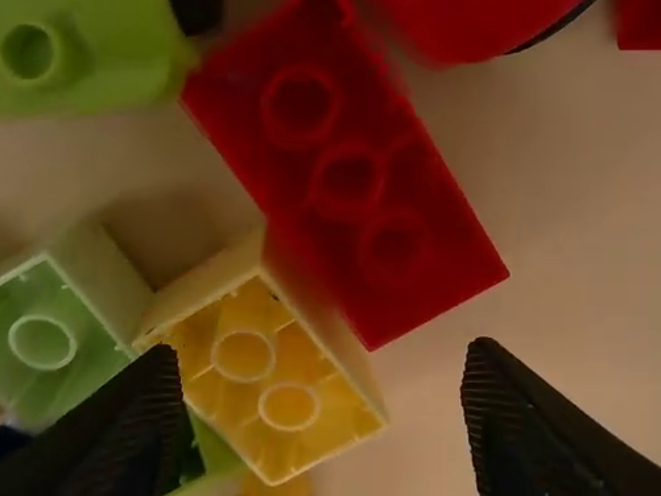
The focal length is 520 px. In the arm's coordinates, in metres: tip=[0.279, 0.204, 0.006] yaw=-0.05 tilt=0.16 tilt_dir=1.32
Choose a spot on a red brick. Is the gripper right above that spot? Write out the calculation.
Red brick: pixel (343, 173)
Going straight down, the gripper lands at: (322, 336)
Offset right in the image ≈ 0.004 m
Offset up in the image ≈ 0.034 m
Image right, in the arm's axes = (cos(yaw), sin(yaw)) = (cos(-0.05), sin(-0.05)) = (0.999, -0.050)
Image up, in the arm's axes = (-sin(yaw), cos(yaw)) = (0.050, 0.999)
Move = offset right · image right + offset up · image up = 0.004 · (0.999, -0.050) + 0.034 · (0.050, 0.999) = (0.006, 0.034) m
Goal = tip + move = (0.279, 0.204) + (0.006, 0.034) = (0.285, 0.238) m
Length of the move = √(0.006² + 0.034²) = 0.035 m
Lined up (within 0.02 m)? 0.035 ≥ 0.02, so no
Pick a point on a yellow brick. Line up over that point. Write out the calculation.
Yellow brick: pixel (268, 370)
Going straight down, the gripper lands at: (322, 336)
Offset right in the image ≈ -0.012 m
Offset up in the image ≈ -0.009 m
Image right, in the arm's axes = (cos(yaw), sin(yaw)) = (cos(-0.05), sin(-0.05)) = (0.999, -0.050)
Image up, in the arm's axes = (-sin(yaw), cos(yaw)) = (0.050, 0.999)
Move = offset right · image right + offset up · image up = -0.012 · (0.999, -0.050) + (-0.009) · (0.050, 0.999) = (-0.012, -0.008) m
Goal = tip + move = (0.279, 0.204) + (-0.012, -0.008) = (0.267, 0.196) m
Length of the move = √((-0.012)² + (-0.008)²) = 0.014 m
Lined up before the move (within 0.02 m)? 0.014 < 0.02, so yes
